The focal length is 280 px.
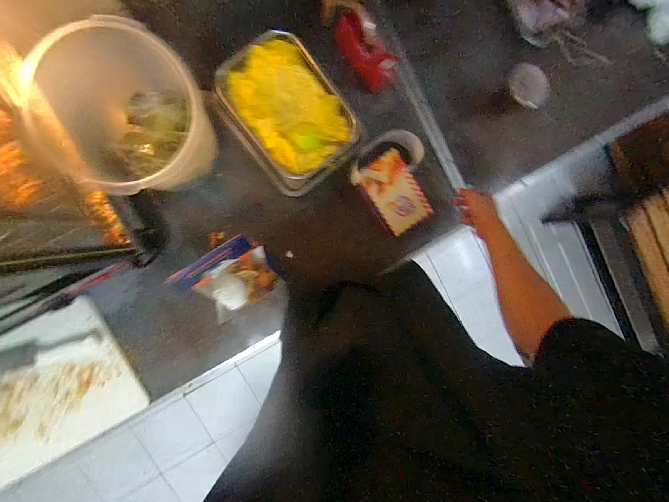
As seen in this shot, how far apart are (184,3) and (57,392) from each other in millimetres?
892

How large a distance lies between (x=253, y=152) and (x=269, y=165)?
4.6 centimetres

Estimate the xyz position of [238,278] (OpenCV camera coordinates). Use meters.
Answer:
(-0.223, 0.065, 0.653)

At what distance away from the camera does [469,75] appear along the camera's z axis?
27.14 inches

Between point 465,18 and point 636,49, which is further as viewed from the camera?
point 636,49

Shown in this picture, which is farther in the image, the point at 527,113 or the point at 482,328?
the point at 527,113

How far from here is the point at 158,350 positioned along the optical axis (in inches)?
26.56

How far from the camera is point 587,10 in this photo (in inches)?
29.66

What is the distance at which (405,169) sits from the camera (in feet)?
2.144

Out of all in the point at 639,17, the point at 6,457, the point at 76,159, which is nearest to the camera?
the point at 76,159

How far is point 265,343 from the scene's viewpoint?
716 millimetres

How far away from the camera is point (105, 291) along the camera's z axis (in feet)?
2.047

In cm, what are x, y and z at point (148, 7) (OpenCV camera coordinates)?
(-35.5, -46.5, 53.7)

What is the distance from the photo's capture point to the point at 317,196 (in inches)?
26.98

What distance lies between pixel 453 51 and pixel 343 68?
0.271 meters

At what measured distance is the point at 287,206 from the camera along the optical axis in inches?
27.21

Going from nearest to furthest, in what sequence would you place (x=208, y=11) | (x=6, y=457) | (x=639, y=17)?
(x=208, y=11)
(x=6, y=457)
(x=639, y=17)

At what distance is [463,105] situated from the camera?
709mm

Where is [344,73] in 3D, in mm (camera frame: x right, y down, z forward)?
(24, -437, 691)

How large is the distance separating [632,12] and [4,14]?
1531 mm

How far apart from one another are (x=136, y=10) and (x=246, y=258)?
1.691 feet

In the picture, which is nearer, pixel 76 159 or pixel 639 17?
pixel 76 159

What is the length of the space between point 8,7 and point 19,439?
876 millimetres
